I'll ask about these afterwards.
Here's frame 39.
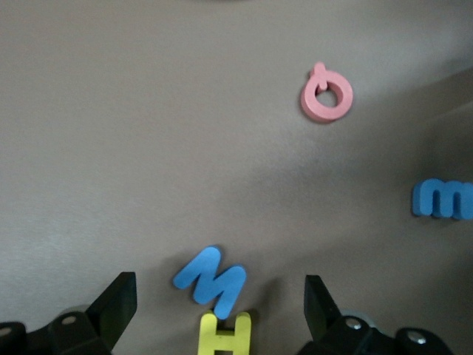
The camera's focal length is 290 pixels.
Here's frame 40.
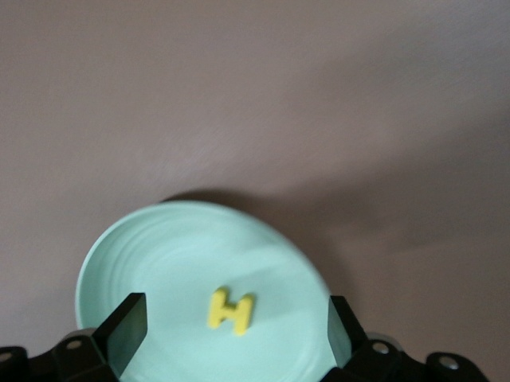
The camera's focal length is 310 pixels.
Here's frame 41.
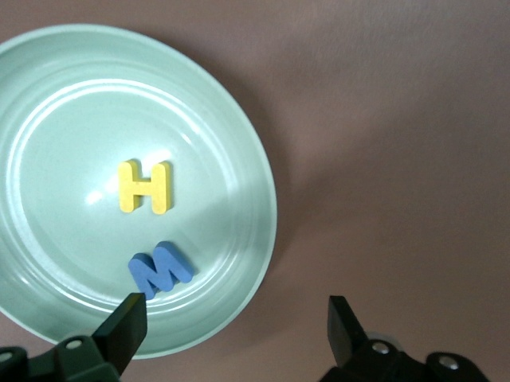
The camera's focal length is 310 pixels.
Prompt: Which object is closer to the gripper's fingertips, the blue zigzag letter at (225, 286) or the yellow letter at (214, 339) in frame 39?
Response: The blue zigzag letter.

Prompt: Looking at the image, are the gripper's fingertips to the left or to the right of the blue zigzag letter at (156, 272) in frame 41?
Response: Right.

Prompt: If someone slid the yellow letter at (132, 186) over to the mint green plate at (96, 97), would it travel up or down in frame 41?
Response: Up.

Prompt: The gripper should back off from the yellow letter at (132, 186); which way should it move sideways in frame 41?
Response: Right.

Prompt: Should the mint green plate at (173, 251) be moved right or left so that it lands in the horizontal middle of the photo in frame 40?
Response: Right.

